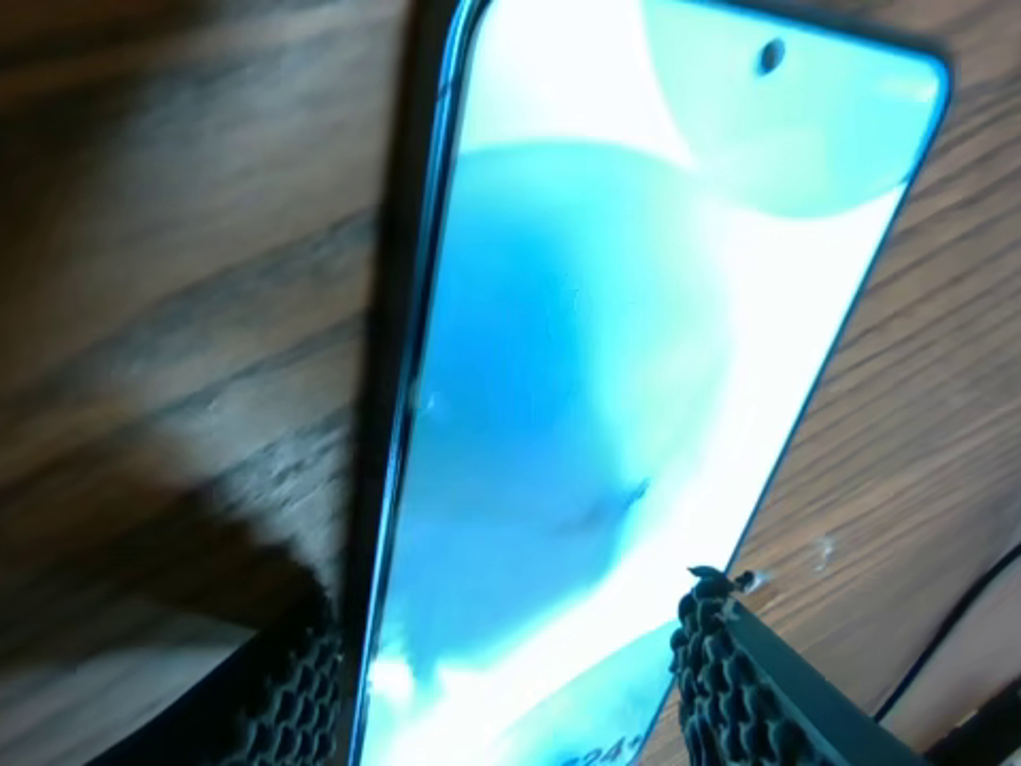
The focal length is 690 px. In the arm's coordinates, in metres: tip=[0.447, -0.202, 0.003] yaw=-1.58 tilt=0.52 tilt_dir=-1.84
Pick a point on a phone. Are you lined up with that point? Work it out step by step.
Phone: pixel (658, 167)
Spot straight below the gripper: (462, 601)
Error right in the image: about 0.022 m
Error up in the image: about 0.060 m
Image right, in the arm's axes = (cos(yaw), sin(yaw)) = (cos(-1.58), sin(-1.58)) = (-0.009, -1.000)
Image up, in the arm's axes = (-sin(yaw), cos(yaw)) = (1.000, -0.009)
Move = error right * image right + error up * image up = 0.022 * (-0.009, -1.000) + 0.060 * (1.000, -0.009) = (0.060, -0.023) m
New position = tip + move = (0.447, -0.202) + (0.060, -0.023) = (0.507, -0.225) m
Distance to move = sqrt(0.060^2 + (-0.023)^2) = 0.064 m
Lined up (within 0.02 m)? 0.064 >= 0.02, so no
